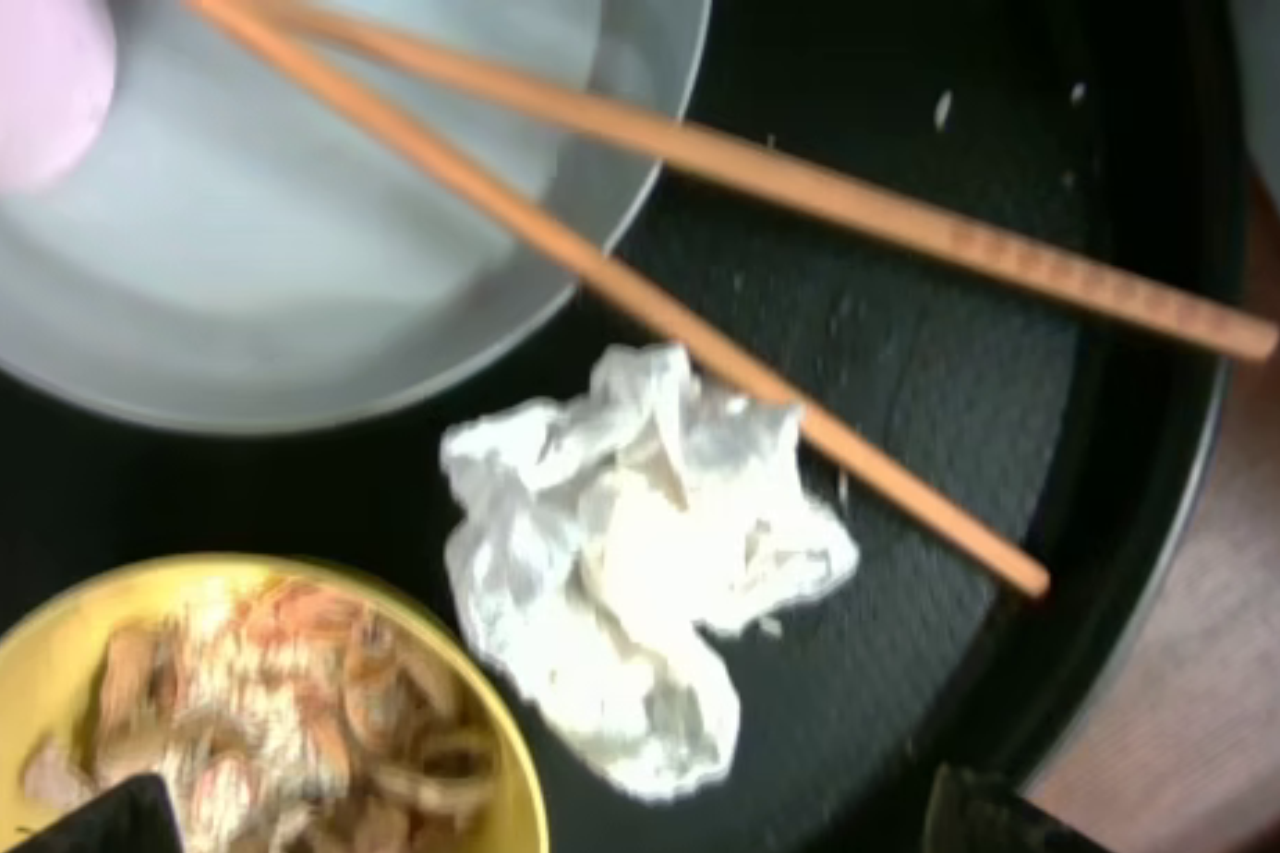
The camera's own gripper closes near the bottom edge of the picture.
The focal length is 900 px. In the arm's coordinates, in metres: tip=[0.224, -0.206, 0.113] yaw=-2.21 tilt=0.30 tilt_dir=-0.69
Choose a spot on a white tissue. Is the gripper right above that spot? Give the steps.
White tissue: pixel (646, 530)
Spot straight below the gripper: (547, 614)
Offset right in the picture: about 0.019 m
Offset up in the picture: about 0.016 m
Picture right, in the arm's axes = (cos(yaw), sin(yaw)) = (cos(-2.21), sin(-2.21)) = (-0.597, -0.803)
Picture up, in the arm's axes = (-sin(yaw), cos(yaw)) = (0.803, -0.597)
Move = offset right * picture right + offset up * picture up = 0.019 * (-0.597, -0.803) + 0.016 * (0.803, -0.597) = (0.002, -0.025) m
New position = tip + move = (0.224, -0.206) + (0.002, -0.025) = (0.226, -0.231) m
Length of the move = sqrt(0.002^2 + (-0.025)^2) = 0.025 m
Lined up (within 0.02 m)? 0.025 >= 0.02, so no
